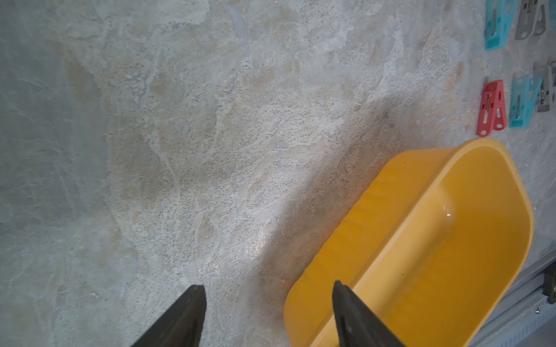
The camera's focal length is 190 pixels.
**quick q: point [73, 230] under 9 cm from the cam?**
No

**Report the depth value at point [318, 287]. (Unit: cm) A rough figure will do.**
16 cm

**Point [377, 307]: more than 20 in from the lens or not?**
No

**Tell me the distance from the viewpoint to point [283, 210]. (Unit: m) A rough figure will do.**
0.18 m

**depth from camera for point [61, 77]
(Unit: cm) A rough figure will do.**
12 cm

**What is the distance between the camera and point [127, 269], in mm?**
153 mm

